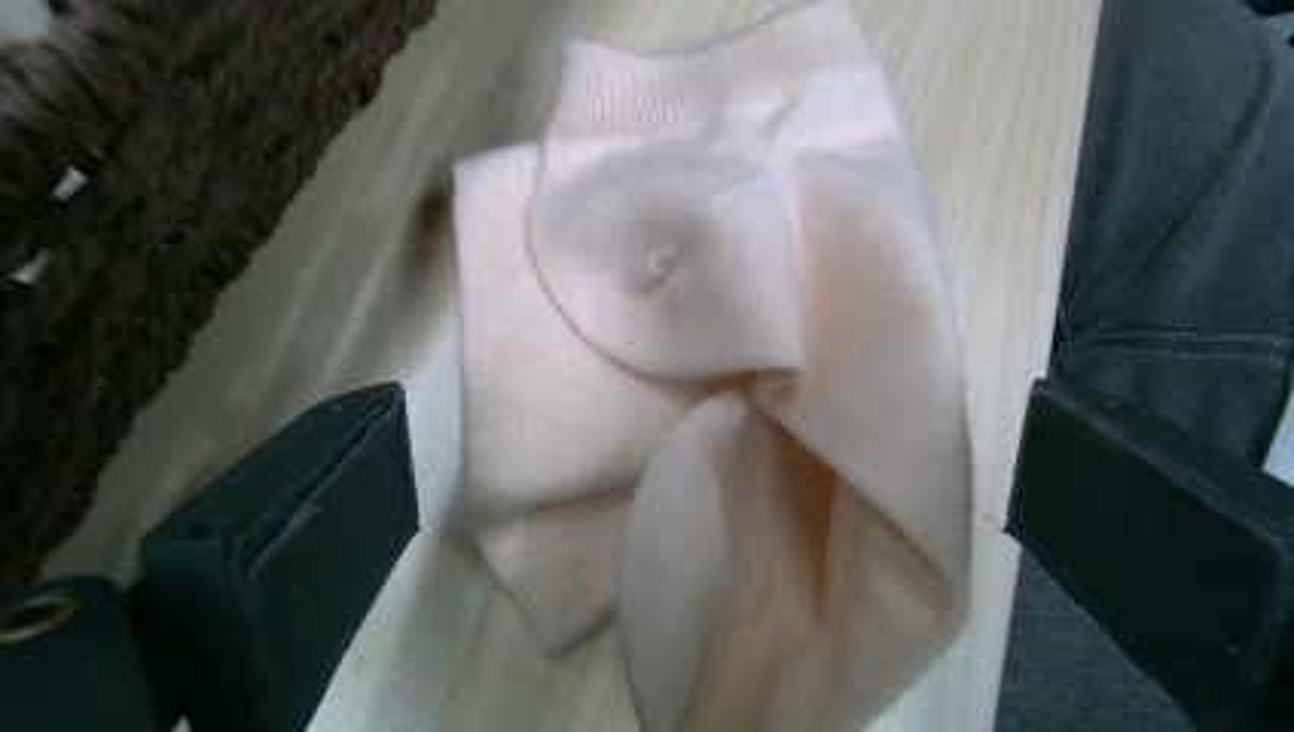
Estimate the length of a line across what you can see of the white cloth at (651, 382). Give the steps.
True size ≈ 8.3 cm
Endpoints: (464, 400), (957, 353)
Apparent size = sqrt((957 - 464)^2 + (400 - 353)^2) = 495 px
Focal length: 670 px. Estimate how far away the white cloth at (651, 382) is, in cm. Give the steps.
Depth = focal length * true size / apparent size = 670 * 8.3 / 495 = 11.2 cm
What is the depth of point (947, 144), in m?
0.176
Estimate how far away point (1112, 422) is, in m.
0.076
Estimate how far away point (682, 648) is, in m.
0.105
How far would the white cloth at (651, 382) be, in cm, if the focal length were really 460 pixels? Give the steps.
Depth = focal length * true size / apparent size = 460 * 8.3 / 495 = 7.7 cm
